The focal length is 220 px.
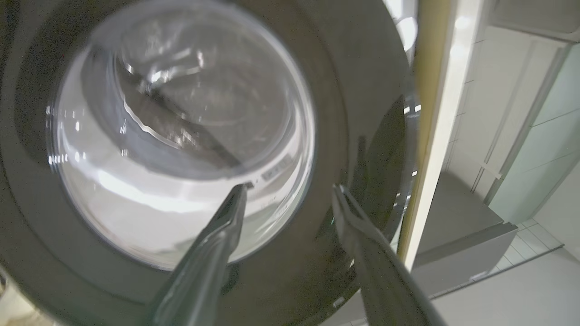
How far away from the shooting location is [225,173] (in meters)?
0.430
